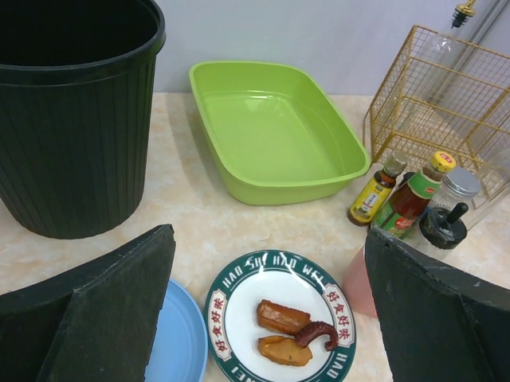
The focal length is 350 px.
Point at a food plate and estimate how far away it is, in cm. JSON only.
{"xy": [273, 274], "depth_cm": 49.4}
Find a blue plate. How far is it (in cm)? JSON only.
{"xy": [177, 364], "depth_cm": 38.6}
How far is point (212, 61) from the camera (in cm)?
70.2
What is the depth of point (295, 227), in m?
0.572
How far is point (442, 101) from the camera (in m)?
1.010
